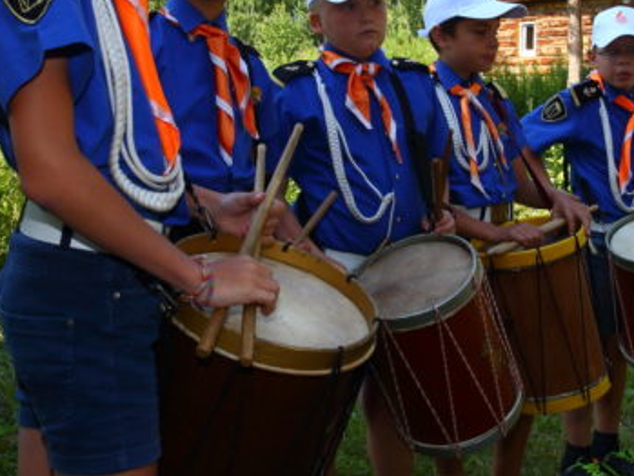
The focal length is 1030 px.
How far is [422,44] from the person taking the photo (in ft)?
91.4

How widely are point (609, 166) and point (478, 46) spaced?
2.77 ft

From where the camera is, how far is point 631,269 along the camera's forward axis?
365 centimetres

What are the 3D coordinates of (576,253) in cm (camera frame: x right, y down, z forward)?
(84, 5, 327)

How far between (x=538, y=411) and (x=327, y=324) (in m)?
1.47

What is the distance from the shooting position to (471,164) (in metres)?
3.53

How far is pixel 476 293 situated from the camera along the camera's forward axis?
2.77 metres

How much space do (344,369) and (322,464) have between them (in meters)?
0.31

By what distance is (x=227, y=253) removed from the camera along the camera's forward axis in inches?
87.9

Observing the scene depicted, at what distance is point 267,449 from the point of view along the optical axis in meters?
2.10

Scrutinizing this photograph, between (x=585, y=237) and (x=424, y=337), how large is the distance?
35.0 inches

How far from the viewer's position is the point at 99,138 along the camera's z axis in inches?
69.2

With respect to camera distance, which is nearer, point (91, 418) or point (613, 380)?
point (91, 418)

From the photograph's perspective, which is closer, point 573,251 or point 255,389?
point 255,389

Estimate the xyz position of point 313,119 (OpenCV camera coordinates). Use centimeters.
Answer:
(-1, -36, 311)

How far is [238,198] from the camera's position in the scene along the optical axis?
239cm

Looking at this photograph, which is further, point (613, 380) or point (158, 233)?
point (613, 380)

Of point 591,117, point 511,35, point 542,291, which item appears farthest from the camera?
point 511,35

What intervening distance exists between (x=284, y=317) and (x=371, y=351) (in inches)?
8.8

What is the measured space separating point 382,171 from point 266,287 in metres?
1.37

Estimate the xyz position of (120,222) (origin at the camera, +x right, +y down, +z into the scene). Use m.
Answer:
(-0.30, -0.03, 1.68)

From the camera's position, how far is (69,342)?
70.6 inches

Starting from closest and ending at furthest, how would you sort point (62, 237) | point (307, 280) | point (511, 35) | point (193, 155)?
point (62, 237) < point (307, 280) < point (193, 155) < point (511, 35)
